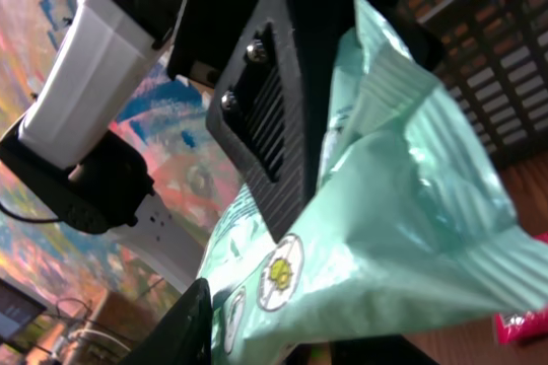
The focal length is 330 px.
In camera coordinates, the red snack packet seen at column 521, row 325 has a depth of 318mm.
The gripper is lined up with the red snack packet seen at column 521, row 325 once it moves 254mm to the right and 190mm down.
